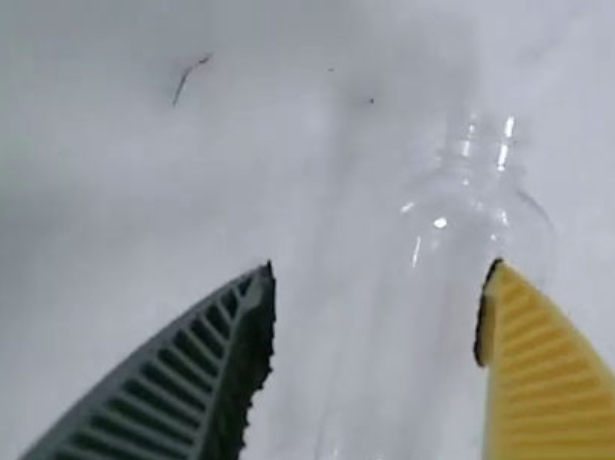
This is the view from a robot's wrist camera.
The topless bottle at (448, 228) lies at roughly 0.186 m from the camera.
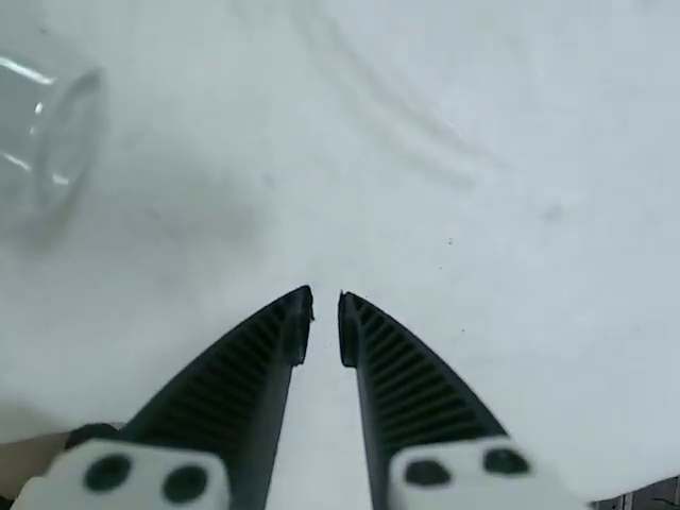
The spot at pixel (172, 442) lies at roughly 0.082 m from the camera.
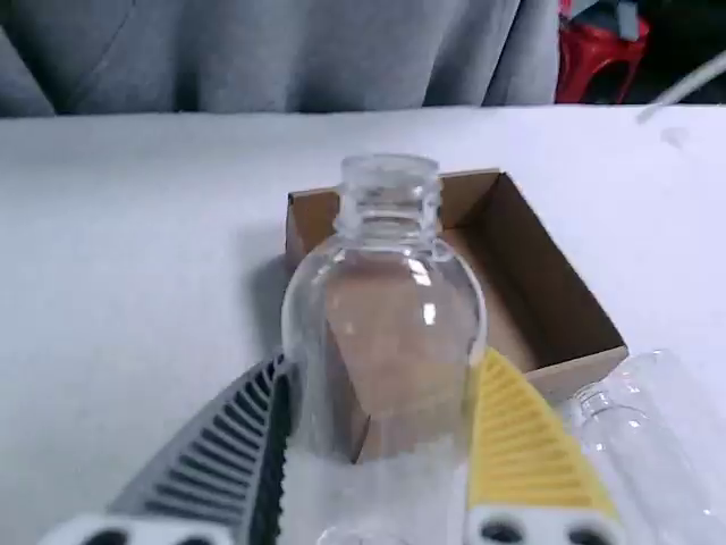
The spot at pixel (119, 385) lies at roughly 0.283 m from the camera.
